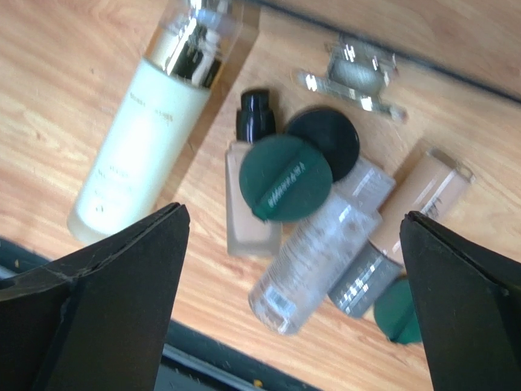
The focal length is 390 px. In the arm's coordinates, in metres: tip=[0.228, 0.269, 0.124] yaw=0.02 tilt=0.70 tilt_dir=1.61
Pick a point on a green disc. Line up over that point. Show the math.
Green disc: at (284, 178)
Going straight down, the gripper lands at: (296, 181)
Gap right in the image ≈ -0.007 m
Gap up in the image ≈ 0.002 m
Image right, in the arm's axes = (cos(yaw), sin(yaw)) = (cos(0.02), sin(0.02)) = (1.000, 0.020)
Image up, in the arm's axes = (-sin(yaw), cos(yaw)) = (-0.020, 1.000)
Move = gap right · image right + gap up · image up = -0.007 · (1.000, 0.020) + 0.002 · (-0.020, 1.000) = (-0.007, 0.002) m
New position = tip + move = (0.228, 0.269) + (-0.007, 0.002) = (0.221, 0.271) m
Length of the move = √((-0.007)² + 0.002²) = 0.007 m
Lined up already (within 0.02 m)? 0.007 < 0.02, so yes
